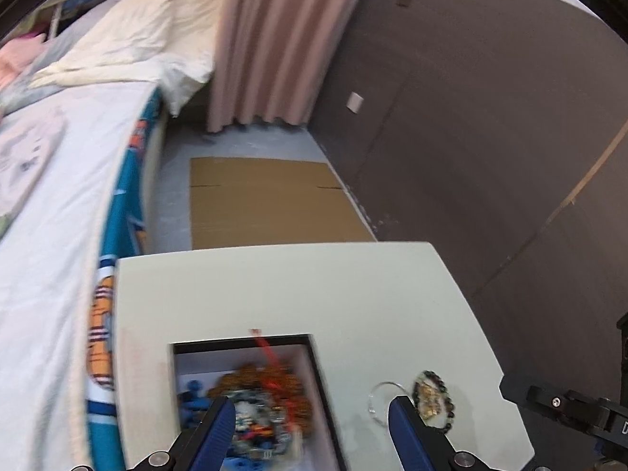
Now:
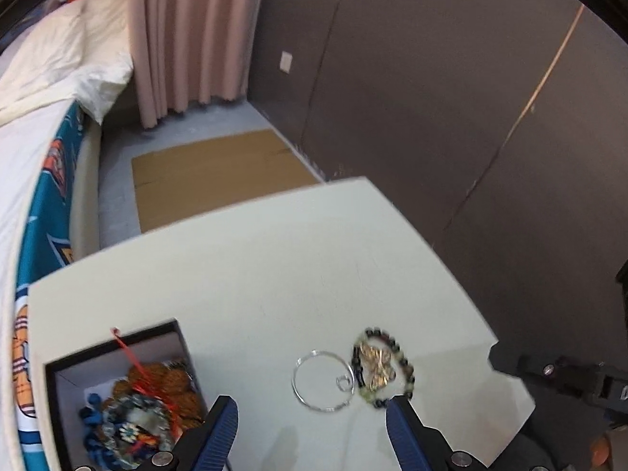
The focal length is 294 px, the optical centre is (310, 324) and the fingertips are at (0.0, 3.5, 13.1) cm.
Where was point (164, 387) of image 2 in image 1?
[280, 387]
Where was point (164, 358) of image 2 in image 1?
[276, 363]
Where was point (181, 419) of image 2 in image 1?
[295, 417]
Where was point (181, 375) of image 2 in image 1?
[296, 380]
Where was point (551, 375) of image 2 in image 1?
[559, 408]
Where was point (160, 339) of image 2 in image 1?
[286, 347]
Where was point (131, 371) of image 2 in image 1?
[244, 367]
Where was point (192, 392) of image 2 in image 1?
[305, 396]
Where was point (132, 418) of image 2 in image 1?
[240, 409]
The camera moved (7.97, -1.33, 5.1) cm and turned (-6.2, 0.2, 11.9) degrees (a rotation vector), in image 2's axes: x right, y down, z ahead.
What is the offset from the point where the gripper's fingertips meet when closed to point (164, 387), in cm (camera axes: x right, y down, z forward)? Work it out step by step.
In image 1: (280, 387)
Lens distortion: too large to triangulate
Depth ≈ 17.2 cm
Right of the camera ≈ -9.5 cm
Down from the camera ≈ 4.1 cm
Offset = (right, down, depth) − fingertips = (-9.5, 4.1, 17.2) − (0.0, 3.5, 13.1) = (-9.5, 0.6, 4.1) cm
Would the fingertips close on that exact spot? no
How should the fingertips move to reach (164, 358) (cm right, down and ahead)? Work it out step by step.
In image 1: (276, 363)
Lens distortion: too large to triangulate
Depth ≈ 18.5 cm
Right of the camera ≈ -10.1 cm
Down from the camera ≈ 2.3 cm
Offset = (right, down, depth) − fingertips = (-10.1, 2.3, 18.5) − (0.0, 3.5, 13.1) = (-10.1, -1.2, 5.4) cm
Would the fingertips close on that exact spot? no
